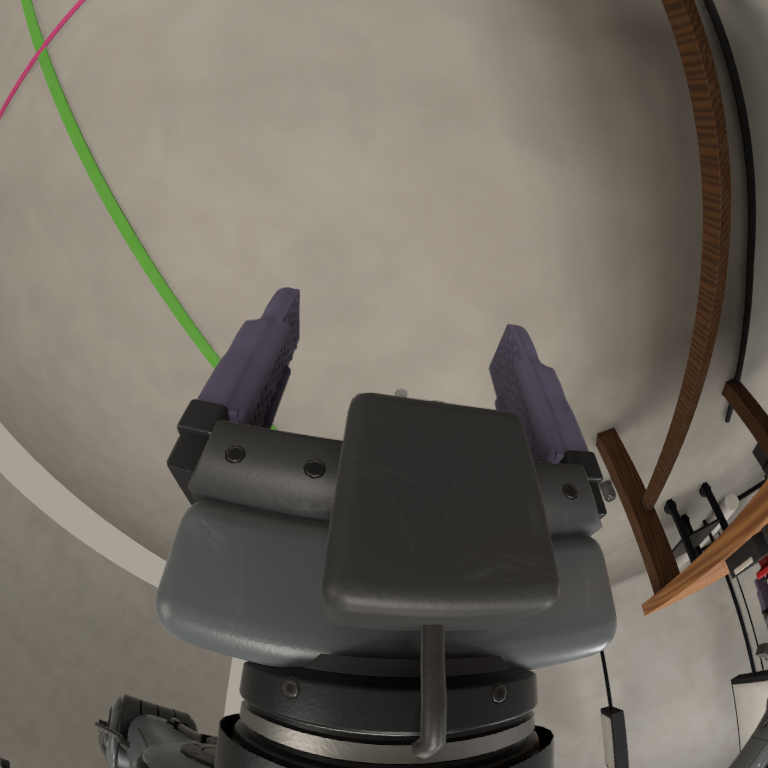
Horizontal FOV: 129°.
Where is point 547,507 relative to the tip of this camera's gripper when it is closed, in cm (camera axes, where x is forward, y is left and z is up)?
(-8.7, -2.9, -5.4)

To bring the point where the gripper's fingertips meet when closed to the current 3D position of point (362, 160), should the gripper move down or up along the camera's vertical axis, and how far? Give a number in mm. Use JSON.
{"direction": "up", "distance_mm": 508}

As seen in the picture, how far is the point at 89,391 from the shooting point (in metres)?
1.188

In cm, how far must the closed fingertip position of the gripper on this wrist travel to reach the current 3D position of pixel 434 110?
76.5

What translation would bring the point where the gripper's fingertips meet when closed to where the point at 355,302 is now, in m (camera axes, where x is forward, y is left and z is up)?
(0.787, 0.089, 0.205)

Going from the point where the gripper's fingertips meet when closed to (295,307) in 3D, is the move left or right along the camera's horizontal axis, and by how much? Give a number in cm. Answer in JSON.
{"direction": "left", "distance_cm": 4.6}

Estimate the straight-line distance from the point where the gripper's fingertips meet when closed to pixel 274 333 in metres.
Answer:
0.062

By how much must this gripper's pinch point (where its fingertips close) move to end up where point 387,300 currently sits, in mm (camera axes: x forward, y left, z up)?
(782, -2, 209)

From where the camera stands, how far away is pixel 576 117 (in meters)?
0.572

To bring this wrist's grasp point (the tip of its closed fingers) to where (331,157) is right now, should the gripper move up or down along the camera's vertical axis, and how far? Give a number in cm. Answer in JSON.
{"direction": "up", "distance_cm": 51.7}

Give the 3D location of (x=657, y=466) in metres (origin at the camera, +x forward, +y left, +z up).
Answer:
(0.829, -0.880, -0.265)

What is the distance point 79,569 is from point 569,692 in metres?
6.426

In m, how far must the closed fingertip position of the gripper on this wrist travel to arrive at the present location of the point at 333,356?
0.925

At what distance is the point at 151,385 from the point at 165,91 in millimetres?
1061

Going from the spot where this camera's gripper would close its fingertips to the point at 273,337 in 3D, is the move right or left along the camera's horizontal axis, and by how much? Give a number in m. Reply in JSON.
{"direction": "left", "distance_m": 0.047}

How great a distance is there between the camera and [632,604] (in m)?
2.942

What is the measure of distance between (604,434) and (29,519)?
5639 mm

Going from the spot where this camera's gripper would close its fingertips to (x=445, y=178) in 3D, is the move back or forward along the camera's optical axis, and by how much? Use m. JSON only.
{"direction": "forward", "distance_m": 0.561}

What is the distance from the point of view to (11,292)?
82.5 cm

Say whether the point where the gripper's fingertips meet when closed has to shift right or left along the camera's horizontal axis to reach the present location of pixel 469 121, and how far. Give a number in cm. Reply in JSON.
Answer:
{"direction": "right", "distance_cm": 19.3}
